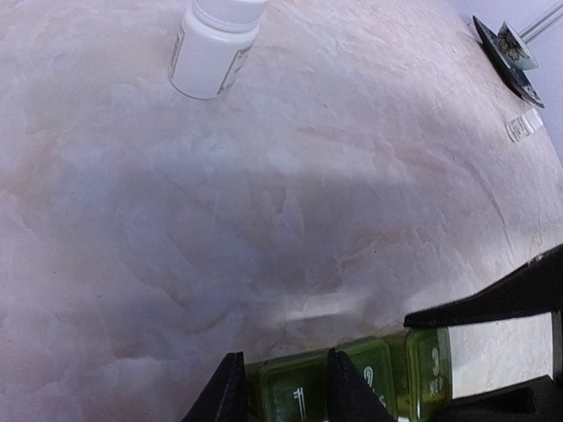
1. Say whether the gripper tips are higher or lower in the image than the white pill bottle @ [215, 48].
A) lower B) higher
A
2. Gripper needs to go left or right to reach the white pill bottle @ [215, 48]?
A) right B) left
B
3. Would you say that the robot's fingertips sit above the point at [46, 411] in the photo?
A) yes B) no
A
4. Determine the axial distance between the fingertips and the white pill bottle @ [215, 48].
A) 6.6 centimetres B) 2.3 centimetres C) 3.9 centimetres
A
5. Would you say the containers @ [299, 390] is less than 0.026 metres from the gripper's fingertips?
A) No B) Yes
B
